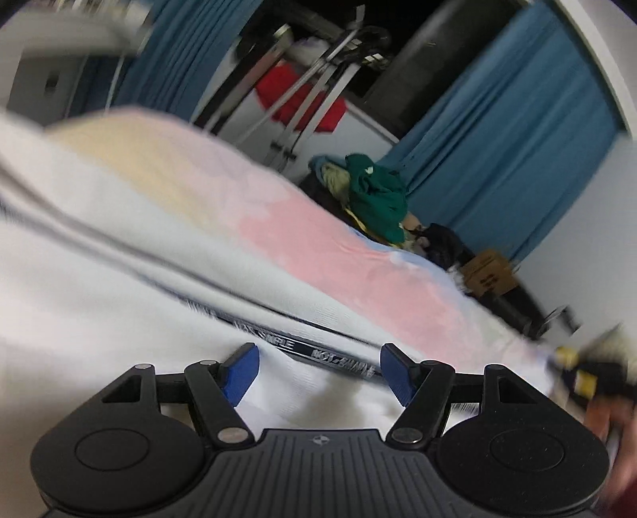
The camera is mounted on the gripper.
The surface at (374, 50) has a depth from the camera of 0.76 m.
The surface at (442, 236) has a depth from the camera of 1.44 m.
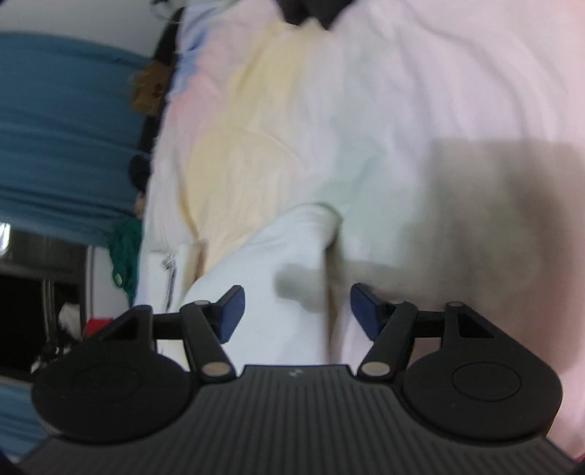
The surface at (478, 263) has a depth from the camera of 0.13 m.
The surface at (118, 69) has a depth from the camera of 1.32 m.
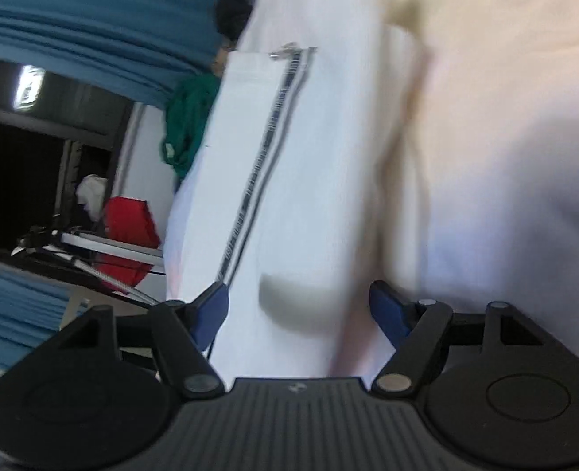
The surface at (141, 150) has a depth from the camera of 1.45 m.
The surface at (450, 60) has a depth from the camera of 0.13 m.
